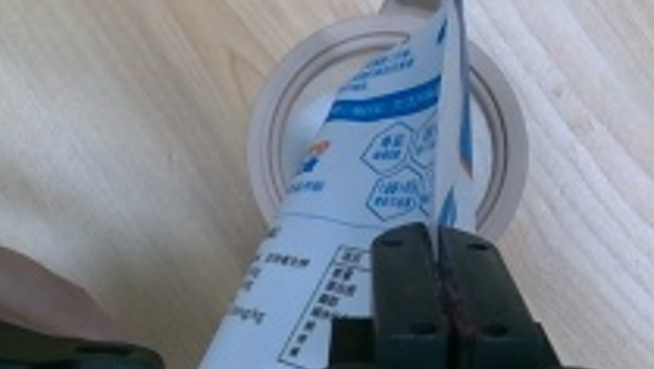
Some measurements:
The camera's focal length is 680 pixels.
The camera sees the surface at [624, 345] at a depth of 26.9 cm.
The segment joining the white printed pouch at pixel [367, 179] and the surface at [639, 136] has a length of 18.3 cm.
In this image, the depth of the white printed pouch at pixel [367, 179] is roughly 14.9 cm.
